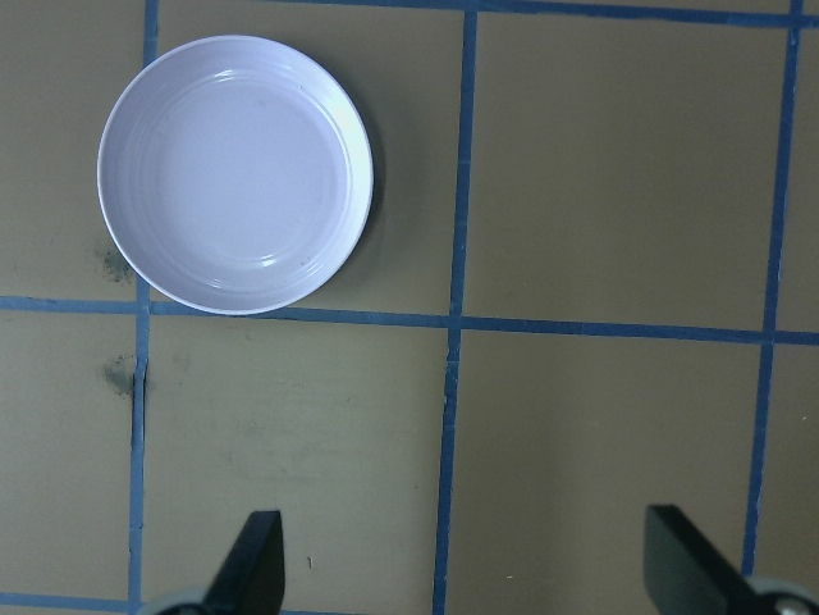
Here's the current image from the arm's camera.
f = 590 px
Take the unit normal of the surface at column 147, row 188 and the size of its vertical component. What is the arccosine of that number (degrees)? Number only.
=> 21
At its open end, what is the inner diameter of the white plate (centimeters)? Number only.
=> 18.9
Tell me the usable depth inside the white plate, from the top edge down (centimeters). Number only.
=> 2.2
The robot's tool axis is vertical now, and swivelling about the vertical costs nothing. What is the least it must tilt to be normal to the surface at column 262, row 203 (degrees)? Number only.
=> 0
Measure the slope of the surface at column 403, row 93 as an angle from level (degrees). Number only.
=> 0
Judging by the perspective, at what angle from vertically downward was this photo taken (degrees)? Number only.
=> 3
